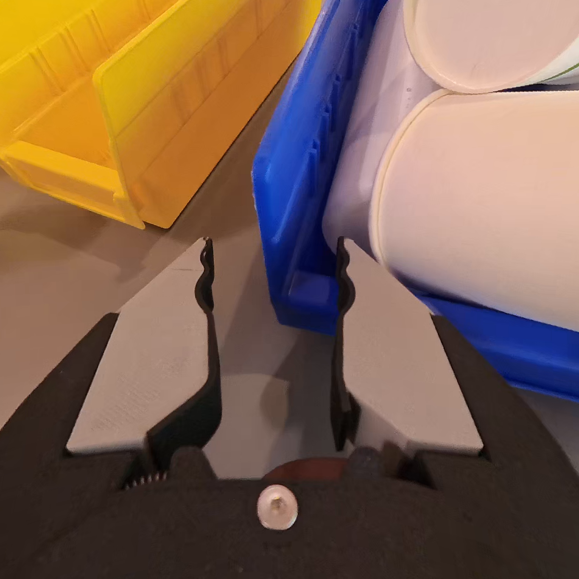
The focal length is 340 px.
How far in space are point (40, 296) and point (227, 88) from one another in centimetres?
17.0

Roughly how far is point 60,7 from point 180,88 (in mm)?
100

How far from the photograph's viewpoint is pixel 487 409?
71mm

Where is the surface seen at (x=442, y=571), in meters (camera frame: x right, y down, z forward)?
(0.019, 0.036, 0.047)

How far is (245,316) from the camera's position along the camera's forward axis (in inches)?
7.23

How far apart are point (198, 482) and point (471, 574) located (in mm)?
38

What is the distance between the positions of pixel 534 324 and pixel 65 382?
5.50 inches

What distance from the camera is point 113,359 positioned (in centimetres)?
7.7

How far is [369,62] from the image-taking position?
0.612ft

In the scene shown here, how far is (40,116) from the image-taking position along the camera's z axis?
0.625 ft

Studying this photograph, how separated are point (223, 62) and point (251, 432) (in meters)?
0.201

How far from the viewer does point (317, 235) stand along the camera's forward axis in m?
0.163

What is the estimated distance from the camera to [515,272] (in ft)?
0.336

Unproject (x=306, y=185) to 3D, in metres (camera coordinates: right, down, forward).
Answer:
(0.006, -0.042, 0.133)

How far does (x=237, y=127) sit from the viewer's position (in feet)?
0.788

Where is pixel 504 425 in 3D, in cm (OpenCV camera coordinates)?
(4.1, 2.6, 6.9)

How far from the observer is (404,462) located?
6.7cm

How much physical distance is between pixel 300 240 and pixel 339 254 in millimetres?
23
